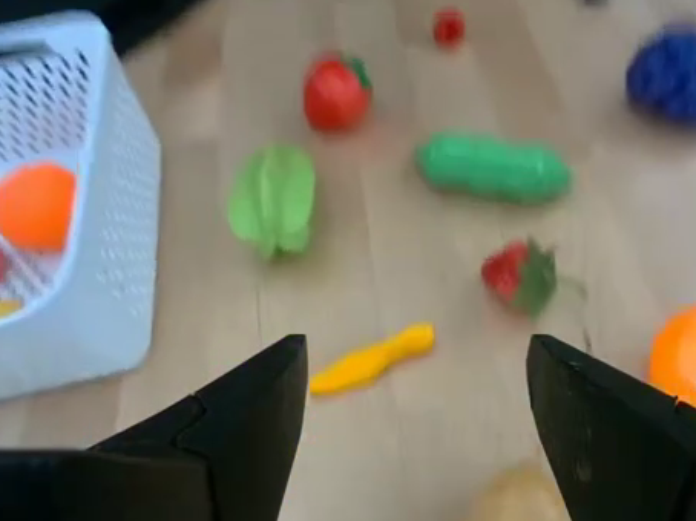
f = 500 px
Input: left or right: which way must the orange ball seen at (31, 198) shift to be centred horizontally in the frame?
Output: right
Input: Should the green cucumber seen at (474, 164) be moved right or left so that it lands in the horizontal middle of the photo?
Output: left
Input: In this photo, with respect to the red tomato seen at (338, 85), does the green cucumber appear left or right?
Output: right
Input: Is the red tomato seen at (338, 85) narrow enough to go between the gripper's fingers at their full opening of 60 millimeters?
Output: yes
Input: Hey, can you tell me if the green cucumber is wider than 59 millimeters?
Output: no
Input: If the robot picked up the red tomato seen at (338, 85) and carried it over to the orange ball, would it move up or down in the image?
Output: down
